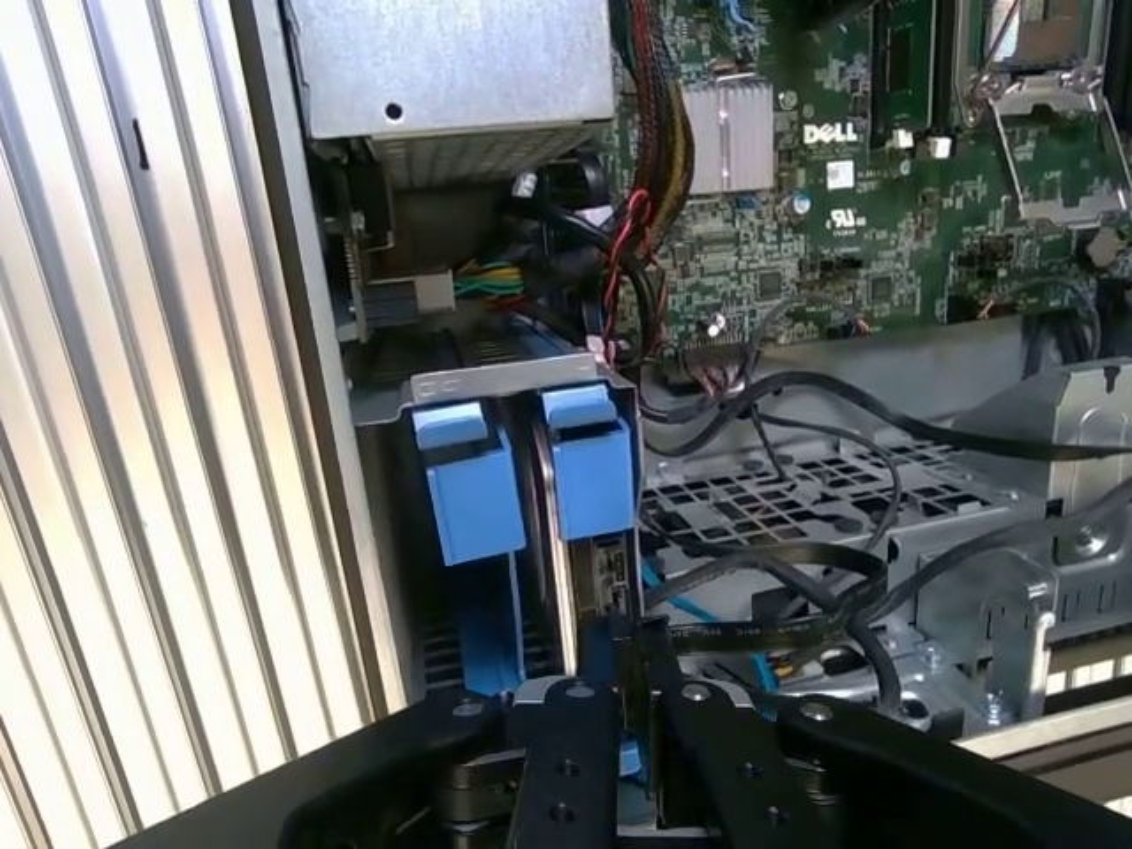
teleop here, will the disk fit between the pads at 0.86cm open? no
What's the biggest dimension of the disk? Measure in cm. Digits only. 4
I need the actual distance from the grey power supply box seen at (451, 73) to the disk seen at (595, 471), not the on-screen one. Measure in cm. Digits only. 9
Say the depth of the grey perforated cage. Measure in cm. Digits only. 30
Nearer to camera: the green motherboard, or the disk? disk
